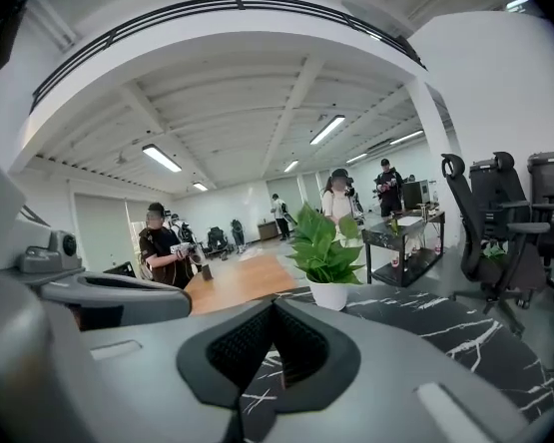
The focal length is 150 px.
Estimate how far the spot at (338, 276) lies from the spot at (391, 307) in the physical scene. 15.6 centimetres
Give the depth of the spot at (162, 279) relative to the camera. 123.0 centimetres
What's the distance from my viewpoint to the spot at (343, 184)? 166.9 centimetres
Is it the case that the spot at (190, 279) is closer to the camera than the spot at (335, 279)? no
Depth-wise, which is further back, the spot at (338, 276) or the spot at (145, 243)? the spot at (145, 243)
